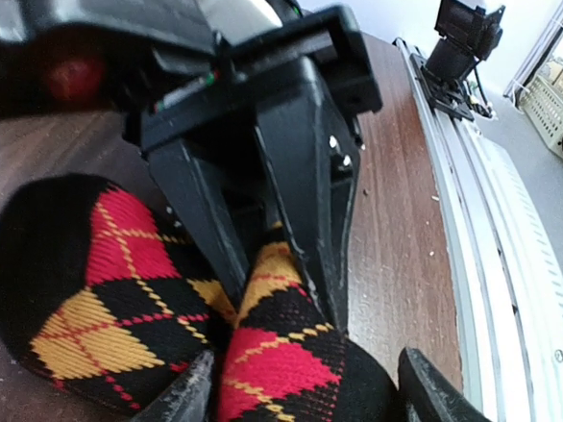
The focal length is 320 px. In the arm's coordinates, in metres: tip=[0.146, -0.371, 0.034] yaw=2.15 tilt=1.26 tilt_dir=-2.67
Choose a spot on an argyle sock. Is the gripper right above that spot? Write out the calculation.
Argyle sock: pixel (108, 301)
Where the gripper would land: (310, 365)
Offset right in the picture ≈ -0.067 m
Offset up in the picture ≈ 0.008 m
Picture right, in the arm's axes = (cos(yaw), sin(yaw)) = (cos(2.15), sin(2.15)) = (-0.547, 0.837)
Picture up, in the arm's axes = (-sin(yaw), cos(yaw)) = (-0.837, -0.547)
Move = offset right × picture right + offset up × picture up = -0.067 × (-0.547, 0.837) + 0.008 × (-0.837, -0.547) = (0.030, -0.060) m
New position = tip + move = (0.146, -0.371) + (0.030, -0.060) = (0.176, -0.431) m
Distance to move = √(0.030² + (-0.060)²) = 0.067 m
Lined up (within 0.02 m)? 0.067 ≥ 0.02, so no
